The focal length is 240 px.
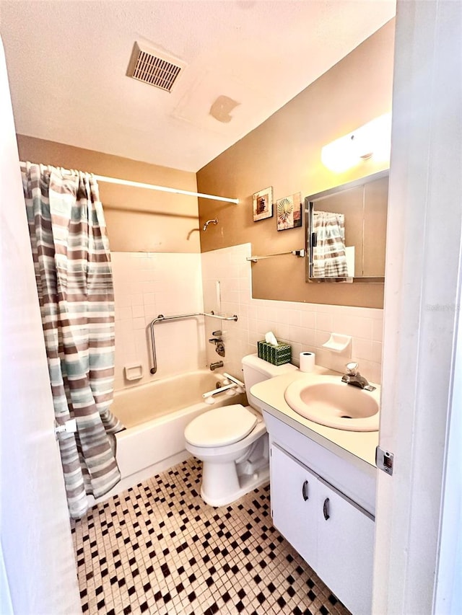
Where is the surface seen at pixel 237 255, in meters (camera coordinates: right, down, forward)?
(0.05, -0.43, 2.01)

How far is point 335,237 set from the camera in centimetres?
133

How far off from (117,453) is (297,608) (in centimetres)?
122

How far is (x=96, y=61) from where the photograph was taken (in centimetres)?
117

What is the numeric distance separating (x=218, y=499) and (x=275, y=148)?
90.0 inches

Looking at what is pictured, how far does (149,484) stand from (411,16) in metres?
2.34

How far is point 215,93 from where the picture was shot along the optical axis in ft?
4.58

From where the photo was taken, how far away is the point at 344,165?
121 centimetres

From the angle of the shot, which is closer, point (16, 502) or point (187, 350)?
point (16, 502)

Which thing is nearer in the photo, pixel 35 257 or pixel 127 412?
pixel 35 257

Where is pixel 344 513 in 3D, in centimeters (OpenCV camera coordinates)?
(41, 74, 87)

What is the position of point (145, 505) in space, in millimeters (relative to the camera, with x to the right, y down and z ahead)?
(-547, 1269, 1553)

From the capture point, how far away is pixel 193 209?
2.44 metres

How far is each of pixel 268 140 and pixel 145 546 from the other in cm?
252

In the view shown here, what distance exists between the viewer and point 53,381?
1.29 metres

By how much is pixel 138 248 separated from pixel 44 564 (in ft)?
6.72

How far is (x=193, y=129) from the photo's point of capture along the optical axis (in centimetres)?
172

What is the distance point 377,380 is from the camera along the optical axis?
3.89 feet

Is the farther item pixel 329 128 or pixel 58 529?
pixel 329 128

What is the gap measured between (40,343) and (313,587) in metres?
1.53

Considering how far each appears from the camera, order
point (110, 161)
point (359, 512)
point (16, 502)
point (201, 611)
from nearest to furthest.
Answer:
1. point (16, 502)
2. point (359, 512)
3. point (201, 611)
4. point (110, 161)

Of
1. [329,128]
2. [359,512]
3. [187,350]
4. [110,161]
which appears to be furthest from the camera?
[187,350]

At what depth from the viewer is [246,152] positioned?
5.96 ft
